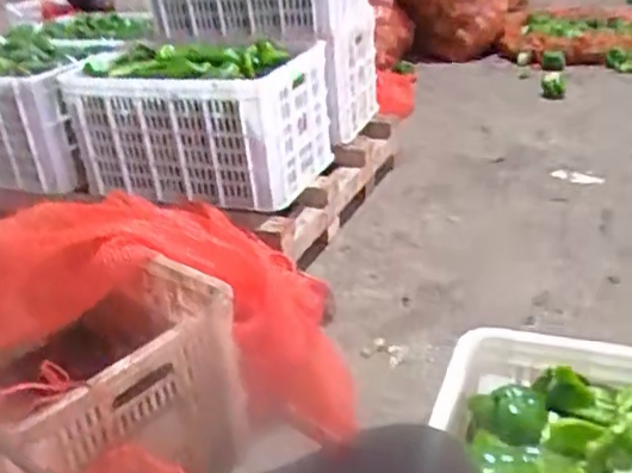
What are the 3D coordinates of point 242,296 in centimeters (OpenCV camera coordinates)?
(-12.1, 9.9, 114.7)

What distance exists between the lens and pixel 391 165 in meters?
2.02

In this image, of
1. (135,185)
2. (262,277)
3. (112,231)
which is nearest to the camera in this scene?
(112,231)

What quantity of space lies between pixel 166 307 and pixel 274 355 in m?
0.21

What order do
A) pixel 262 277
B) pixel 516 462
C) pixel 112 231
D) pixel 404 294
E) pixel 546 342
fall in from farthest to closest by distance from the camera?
1. pixel 404 294
2. pixel 262 277
3. pixel 112 231
4. pixel 546 342
5. pixel 516 462

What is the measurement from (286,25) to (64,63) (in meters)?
0.48

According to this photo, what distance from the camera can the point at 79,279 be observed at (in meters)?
1.10

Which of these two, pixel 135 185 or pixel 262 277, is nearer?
pixel 262 277

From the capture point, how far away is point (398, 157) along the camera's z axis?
1975 mm

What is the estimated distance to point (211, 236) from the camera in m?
1.16

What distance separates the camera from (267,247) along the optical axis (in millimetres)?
1293

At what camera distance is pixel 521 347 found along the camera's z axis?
796mm

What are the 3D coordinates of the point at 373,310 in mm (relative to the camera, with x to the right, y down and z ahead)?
(114, 146, 1371)

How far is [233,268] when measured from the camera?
45.94 inches

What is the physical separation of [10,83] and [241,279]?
714mm

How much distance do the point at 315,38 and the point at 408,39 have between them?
3.127 ft

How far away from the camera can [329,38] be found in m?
1.41

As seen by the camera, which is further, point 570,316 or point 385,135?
point 385,135

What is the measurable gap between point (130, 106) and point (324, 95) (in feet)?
1.33

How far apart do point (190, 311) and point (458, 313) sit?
0.49m

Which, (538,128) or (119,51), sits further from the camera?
(538,128)

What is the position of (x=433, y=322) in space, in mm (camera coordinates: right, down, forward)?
(214, 156, 1264)

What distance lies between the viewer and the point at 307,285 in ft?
4.11
